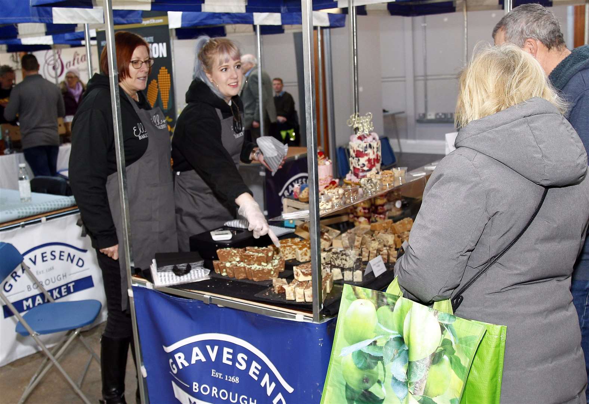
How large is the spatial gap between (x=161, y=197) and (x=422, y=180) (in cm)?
130

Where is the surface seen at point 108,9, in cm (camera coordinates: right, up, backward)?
(-73, 75, -227)

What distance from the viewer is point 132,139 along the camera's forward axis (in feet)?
8.70

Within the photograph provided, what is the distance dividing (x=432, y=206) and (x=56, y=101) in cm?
674

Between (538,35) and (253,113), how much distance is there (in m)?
5.77

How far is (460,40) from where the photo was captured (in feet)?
34.1

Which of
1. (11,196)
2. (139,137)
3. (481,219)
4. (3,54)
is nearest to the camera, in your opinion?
(481,219)

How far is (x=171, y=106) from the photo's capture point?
15.7 feet

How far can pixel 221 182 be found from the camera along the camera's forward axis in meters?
2.51

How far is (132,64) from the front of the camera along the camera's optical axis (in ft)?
8.75

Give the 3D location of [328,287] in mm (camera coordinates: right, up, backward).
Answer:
(126, -318, -2162)

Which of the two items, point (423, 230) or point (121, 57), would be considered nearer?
point (423, 230)

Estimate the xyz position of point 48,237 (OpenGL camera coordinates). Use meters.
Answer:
(-1.67, -0.24, -3.92)

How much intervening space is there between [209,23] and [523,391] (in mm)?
4208

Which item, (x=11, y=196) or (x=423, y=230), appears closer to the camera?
(x=423, y=230)

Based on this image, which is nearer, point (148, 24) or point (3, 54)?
point (148, 24)

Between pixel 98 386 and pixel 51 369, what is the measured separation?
468 millimetres

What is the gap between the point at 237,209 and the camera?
3.16 metres

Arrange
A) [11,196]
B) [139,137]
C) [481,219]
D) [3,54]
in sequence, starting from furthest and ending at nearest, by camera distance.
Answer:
[3,54] → [11,196] → [139,137] → [481,219]

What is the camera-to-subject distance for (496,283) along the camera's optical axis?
1558 mm

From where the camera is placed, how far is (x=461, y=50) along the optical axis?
10.5 metres

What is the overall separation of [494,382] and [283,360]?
0.83 metres

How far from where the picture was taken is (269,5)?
3.47m
